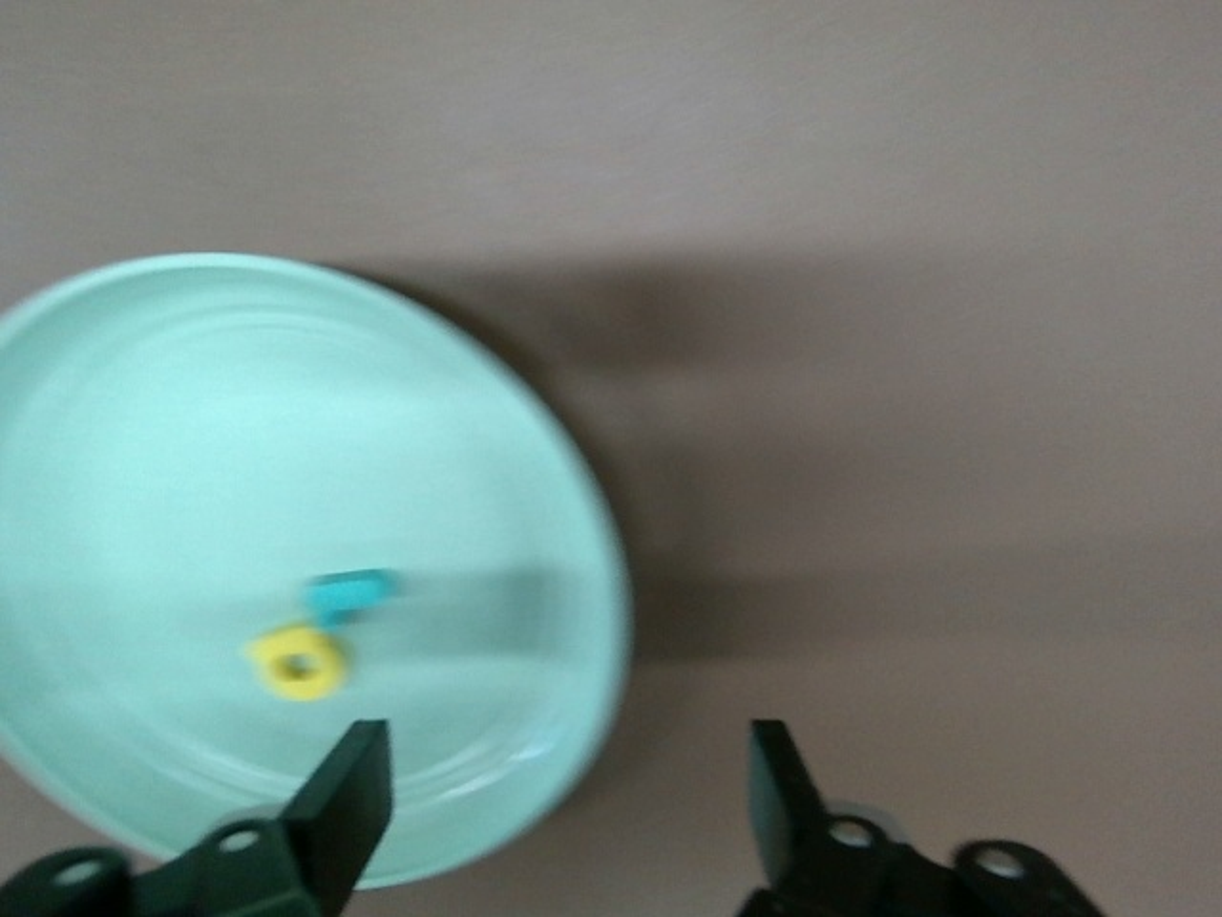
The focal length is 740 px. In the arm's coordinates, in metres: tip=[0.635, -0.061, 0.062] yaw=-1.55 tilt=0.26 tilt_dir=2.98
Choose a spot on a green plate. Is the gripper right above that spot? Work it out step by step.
Green plate: at (235, 428)
Going straight down, the gripper lands at: (587, 632)
Gap right in the image ~ -0.098 m
Gap up in the image ~ 0.057 m
Image right, in the arm's axes = (cos(yaw), sin(yaw)) = (cos(-1.55), sin(-1.55)) = (0.021, -1.000)
Image up, in the arm's axes = (-sin(yaw), cos(yaw)) = (1.000, 0.021)
Move = gap right * image right + gap up * image up = -0.098 * (0.021, -1.000) + 0.057 * (1.000, 0.021) = (0.055, 0.099) m
Target = tip + move = (0.635, -0.061) + (0.055, 0.099) = (0.690, 0.038) m
Distance to move = sqrt(0.055**2 + 0.099**2) = 0.113 m
Lined up (within 0.02 m)? 0.113 >= 0.02, so no
